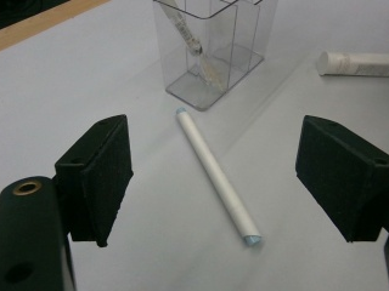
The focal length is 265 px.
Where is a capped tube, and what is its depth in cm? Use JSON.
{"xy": [361, 62], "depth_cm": 29.3}
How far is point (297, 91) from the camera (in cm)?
29.7
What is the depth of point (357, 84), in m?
0.302
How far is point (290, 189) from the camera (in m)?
0.224
